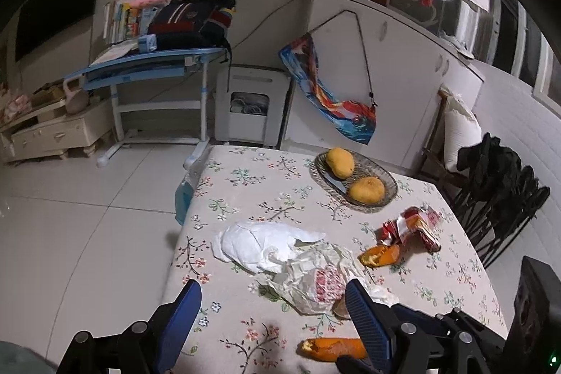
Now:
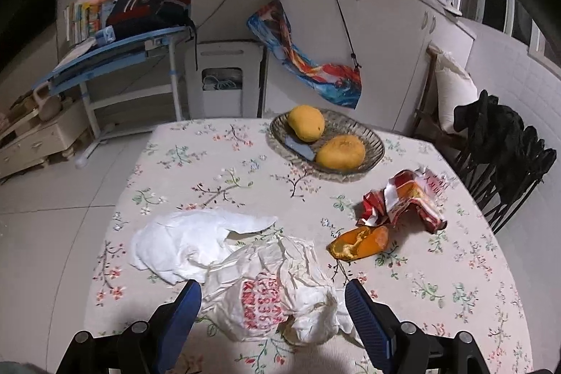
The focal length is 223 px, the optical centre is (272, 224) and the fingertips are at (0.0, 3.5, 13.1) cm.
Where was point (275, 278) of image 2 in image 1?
[336, 269]
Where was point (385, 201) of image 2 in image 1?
[397, 228]
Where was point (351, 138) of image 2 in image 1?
[375, 179]
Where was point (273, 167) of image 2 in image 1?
[318, 196]
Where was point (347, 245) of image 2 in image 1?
[371, 256]
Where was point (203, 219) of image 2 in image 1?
[276, 228]
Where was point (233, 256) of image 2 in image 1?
[303, 256]
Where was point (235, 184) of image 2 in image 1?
[291, 206]
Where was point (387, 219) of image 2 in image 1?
[399, 241]
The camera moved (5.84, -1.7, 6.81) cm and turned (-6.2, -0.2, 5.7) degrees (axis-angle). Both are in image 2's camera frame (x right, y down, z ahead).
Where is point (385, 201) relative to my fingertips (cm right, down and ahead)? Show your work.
In image 1: (397, 228)
Lens distortion: too large to triangulate
Estimated depth ≈ 19.6 cm
Right of the camera ≈ 11.0 cm
Down from the camera ≈ -2.2 cm
From the fingertips = (right, down, depth) - fingertips = (11.0, -2.2, 19.6) - (0.0, 3.5, 13.1) = (11.0, -5.7, 6.5) cm
Between the fingers? no
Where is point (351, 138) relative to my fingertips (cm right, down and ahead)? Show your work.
In image 1: (375, 179)
Lens distortion: too large to triangulate
Estimated depth ≈ 23.0 cm
Right of the camera ≈ 9.1 cm
Down from the camera ≈ -9.8 cm
From the fingertips = (right, down, depth) - fingertips = (9.1, -9.8, 23.0) - (0.0, 3.5, 13.1) = (9.1, -13.3, 9.9) cm
Between the fingers? no
